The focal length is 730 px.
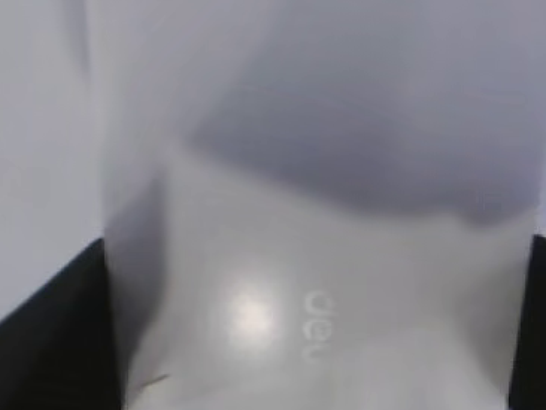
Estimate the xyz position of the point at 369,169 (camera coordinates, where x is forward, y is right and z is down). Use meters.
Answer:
(0.100, 0.013, -0.005)

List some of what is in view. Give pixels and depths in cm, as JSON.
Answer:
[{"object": "eraser", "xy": [319, 66], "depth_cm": 9.5}]

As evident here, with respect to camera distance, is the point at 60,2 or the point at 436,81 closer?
the point at 436,81

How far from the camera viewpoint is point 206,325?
11.0 cm

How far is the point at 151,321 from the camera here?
110mm

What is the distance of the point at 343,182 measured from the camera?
0.331ft

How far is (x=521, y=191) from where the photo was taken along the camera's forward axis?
0.330ft

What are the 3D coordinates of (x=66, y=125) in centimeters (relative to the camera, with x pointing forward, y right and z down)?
(13.4, -3.7, -1.4)

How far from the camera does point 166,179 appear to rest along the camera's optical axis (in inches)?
3.99

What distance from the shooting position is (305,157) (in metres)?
0.100

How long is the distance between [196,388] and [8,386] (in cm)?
3.8

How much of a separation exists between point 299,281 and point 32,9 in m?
0.064

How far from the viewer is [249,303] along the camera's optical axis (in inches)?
4.27

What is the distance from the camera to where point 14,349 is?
8.9 centimetres

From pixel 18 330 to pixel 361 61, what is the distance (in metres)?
0.054
